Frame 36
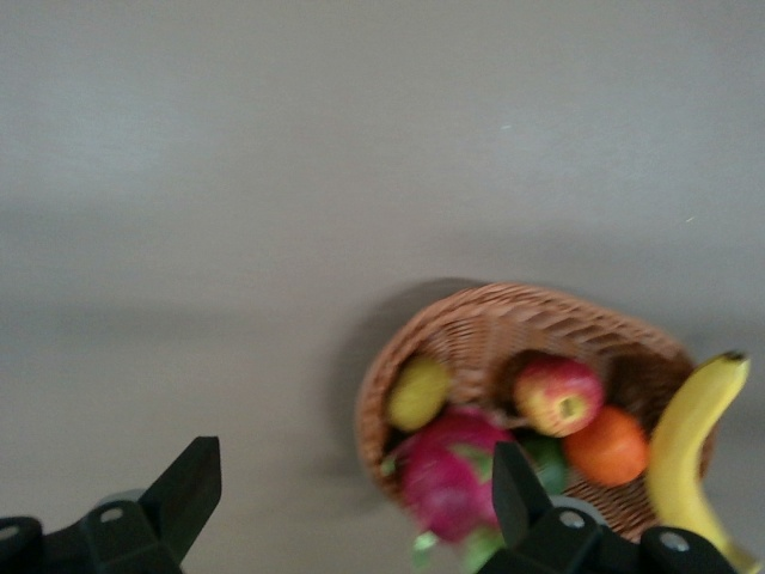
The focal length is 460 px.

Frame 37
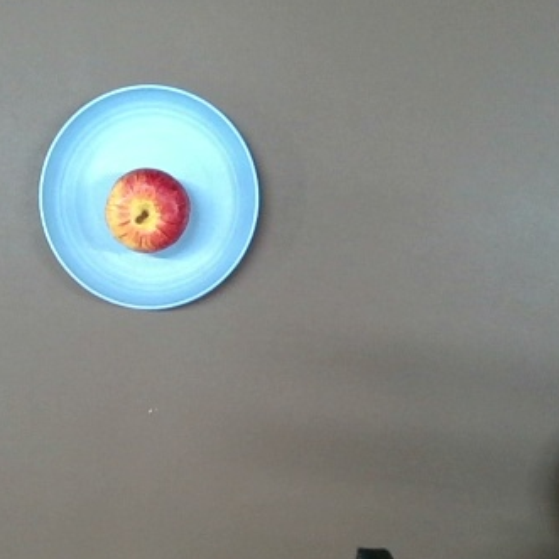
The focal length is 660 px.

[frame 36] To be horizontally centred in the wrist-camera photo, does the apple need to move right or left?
Left
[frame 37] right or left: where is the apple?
Left
